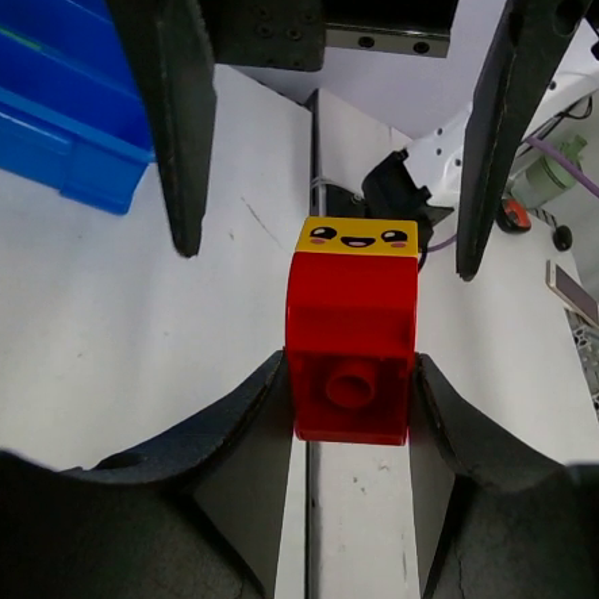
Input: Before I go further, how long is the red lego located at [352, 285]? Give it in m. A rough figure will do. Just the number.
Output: 0.06
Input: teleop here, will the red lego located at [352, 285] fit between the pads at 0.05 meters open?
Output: yes
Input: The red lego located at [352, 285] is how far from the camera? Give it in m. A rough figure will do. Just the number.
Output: 0.13
